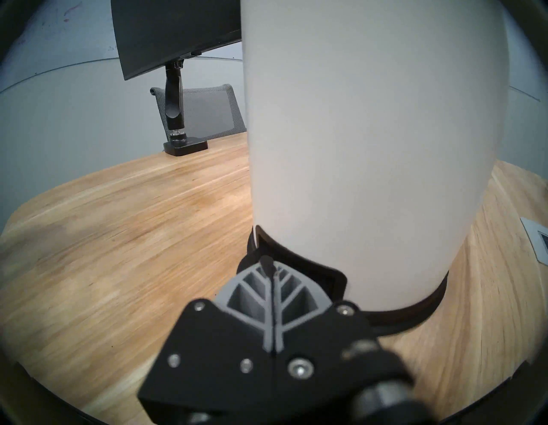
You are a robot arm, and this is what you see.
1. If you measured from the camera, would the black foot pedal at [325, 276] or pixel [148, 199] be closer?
The black foot pedal at [325, 276].
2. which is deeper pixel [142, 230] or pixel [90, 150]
Pixel [90, 150].
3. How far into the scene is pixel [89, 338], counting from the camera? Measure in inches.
4.5 inches.
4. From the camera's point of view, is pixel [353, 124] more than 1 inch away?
Yes.
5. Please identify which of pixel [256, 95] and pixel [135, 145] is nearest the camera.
Pixel [256, 95].
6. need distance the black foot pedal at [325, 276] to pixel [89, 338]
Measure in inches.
6.5 inches.
